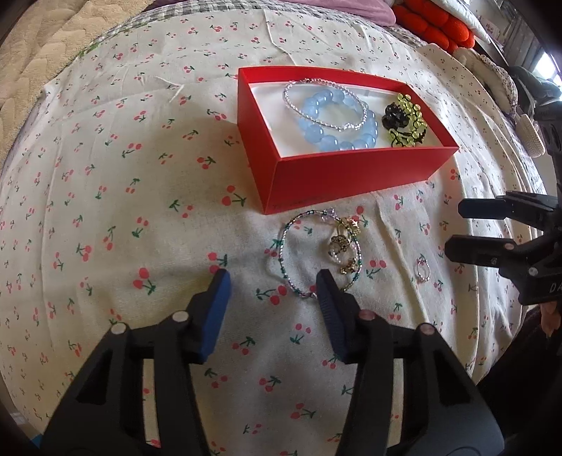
Operator: Camera-to-surface at [92, 259] range (cm)? No need to be exact. Write numbers in words.
Robot: Eleven centimetres
Operator: As seen in the photo, which lies farther from the camera: the surface at [229, 109] or the surface at [203, 242]?
Robot: The surface at [229, 109]
Operator: Tell me how far into the scene the surface at [437, 154] sits, measured from the camera. I need it in cm. No need to be exact. Write numbers in words.
Robot: Thirteen centimetres
